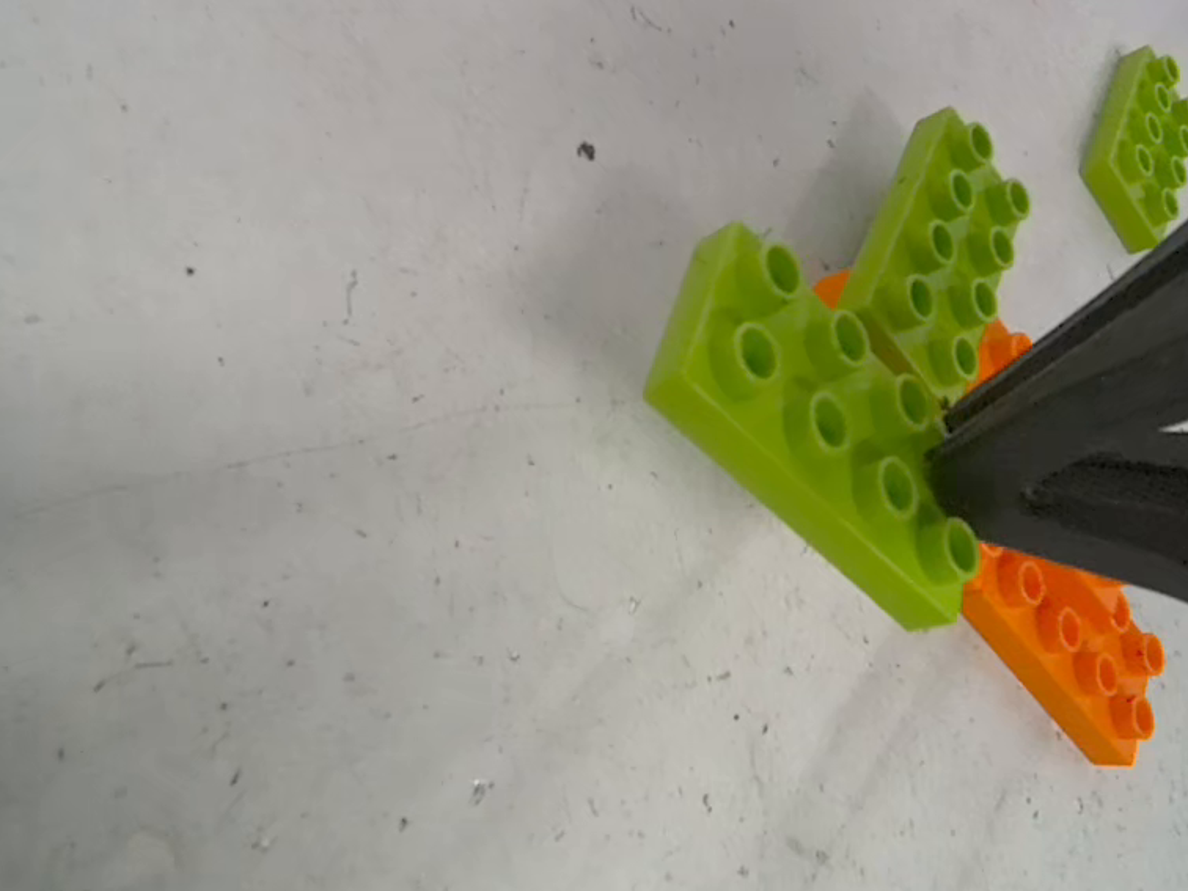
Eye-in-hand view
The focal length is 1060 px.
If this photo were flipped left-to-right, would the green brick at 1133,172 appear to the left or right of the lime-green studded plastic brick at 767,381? Left
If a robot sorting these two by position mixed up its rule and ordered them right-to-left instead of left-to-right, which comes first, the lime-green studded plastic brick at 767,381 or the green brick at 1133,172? The green brick
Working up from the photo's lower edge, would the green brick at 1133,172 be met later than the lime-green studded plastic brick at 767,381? Yes
